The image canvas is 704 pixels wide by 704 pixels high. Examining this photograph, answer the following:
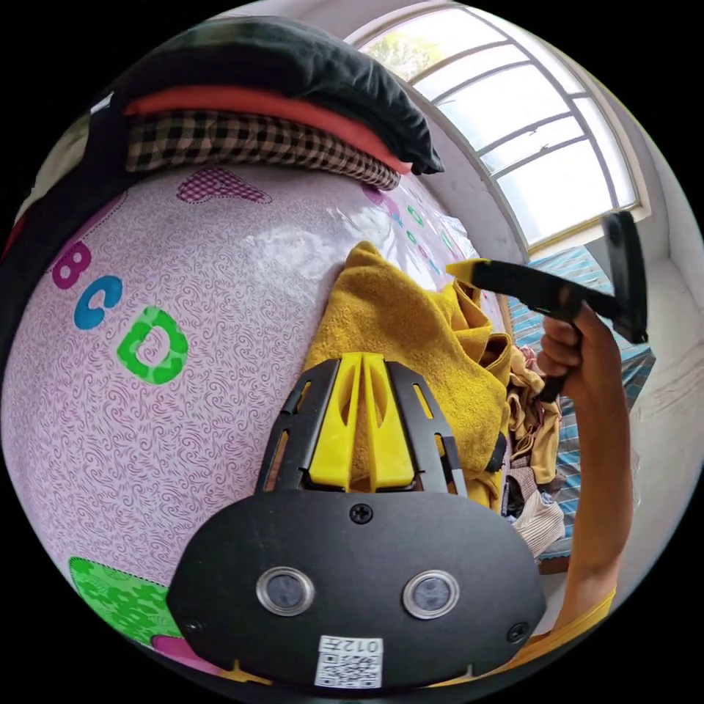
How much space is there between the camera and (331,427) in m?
0.079

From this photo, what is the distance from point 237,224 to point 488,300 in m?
1.284

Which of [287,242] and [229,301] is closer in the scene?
[229,301]

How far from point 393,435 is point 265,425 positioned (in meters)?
0.096

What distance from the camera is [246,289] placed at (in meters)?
0.142

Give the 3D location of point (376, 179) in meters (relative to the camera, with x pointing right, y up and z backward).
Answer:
(0.045, 0.382, -0.342)

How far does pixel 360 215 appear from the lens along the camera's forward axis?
0.309m

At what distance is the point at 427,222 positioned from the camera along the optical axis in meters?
0.649

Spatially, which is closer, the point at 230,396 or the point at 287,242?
the point at 230,396

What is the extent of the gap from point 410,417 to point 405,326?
0.146m

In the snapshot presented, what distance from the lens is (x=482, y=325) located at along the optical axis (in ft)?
1.248

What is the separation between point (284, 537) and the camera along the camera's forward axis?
40 millimetres

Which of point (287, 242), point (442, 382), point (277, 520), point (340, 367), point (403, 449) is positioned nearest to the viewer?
point (277, 520)

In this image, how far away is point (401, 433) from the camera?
7.7 cm

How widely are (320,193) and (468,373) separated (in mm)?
338

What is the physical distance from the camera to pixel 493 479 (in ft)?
1.113

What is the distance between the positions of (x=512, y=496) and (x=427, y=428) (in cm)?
84.1

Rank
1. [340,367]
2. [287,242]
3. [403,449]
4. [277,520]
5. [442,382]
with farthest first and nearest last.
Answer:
[442,382] → [287,242] → [340,367] → [403,449] → [277,520]

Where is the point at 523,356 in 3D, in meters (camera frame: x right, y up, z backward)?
(0.834, 0.006, -0.817)

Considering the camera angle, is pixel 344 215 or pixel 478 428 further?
pixel 344 215

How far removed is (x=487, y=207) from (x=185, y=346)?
6.587ft

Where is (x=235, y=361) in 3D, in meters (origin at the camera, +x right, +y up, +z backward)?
(-0.082, -0.002, -0.126)

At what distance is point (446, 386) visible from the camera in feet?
0.781
